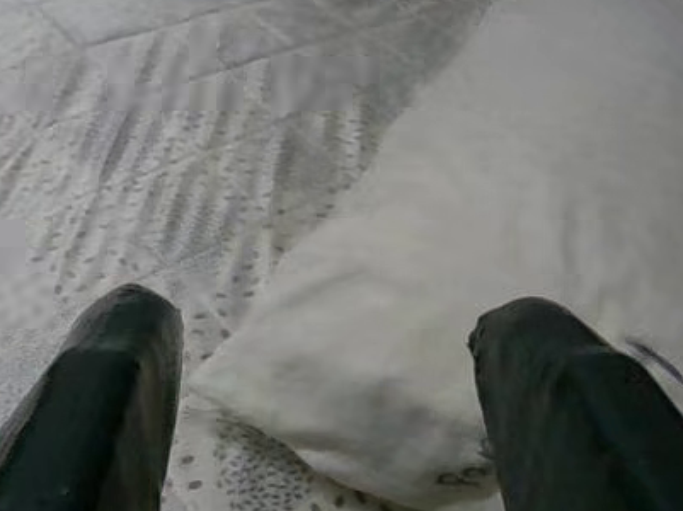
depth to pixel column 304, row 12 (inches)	33.3
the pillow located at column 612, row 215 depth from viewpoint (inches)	16.7
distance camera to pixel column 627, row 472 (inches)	2.6
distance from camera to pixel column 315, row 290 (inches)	16.2
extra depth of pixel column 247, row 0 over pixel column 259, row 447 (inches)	15.4
